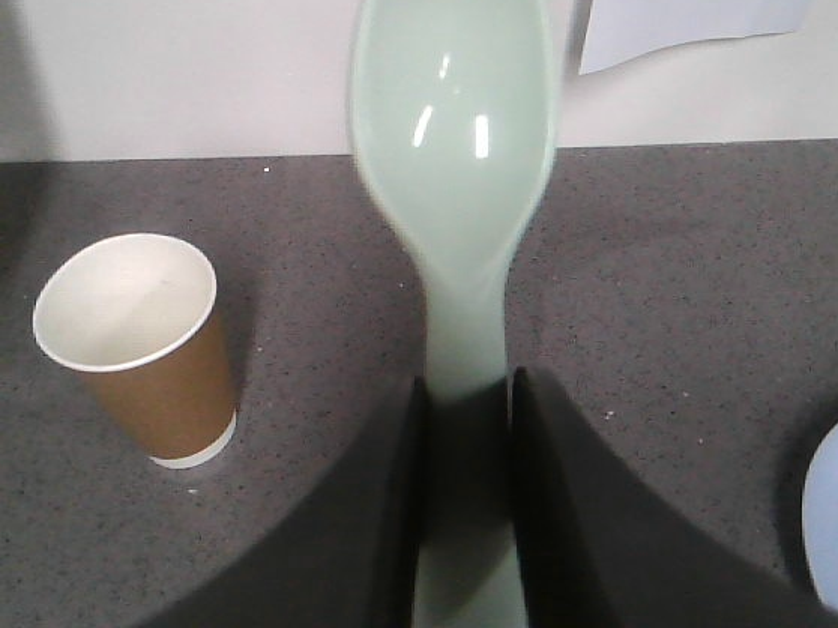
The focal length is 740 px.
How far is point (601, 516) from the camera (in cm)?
7.8
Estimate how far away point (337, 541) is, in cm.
7.2
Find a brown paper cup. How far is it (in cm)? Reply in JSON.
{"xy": [125, 316], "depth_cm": 42.4}
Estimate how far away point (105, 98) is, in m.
0.608
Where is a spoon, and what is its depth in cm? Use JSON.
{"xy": [452, 86], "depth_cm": 14.3}
